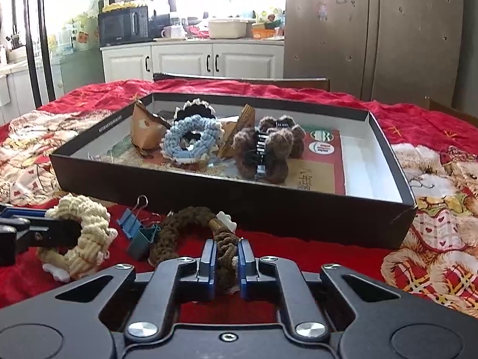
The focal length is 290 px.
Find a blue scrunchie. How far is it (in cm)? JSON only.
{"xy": [211, 129], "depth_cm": 27.8}
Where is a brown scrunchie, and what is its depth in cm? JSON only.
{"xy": [198, 216], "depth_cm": 19.3}
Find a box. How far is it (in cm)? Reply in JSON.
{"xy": [375, 211], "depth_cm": 17.3}
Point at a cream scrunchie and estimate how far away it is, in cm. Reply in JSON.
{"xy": [81, 261], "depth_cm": 14.8}
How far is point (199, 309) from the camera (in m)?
0.15
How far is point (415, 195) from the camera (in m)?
0.24
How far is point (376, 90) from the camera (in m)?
1.20
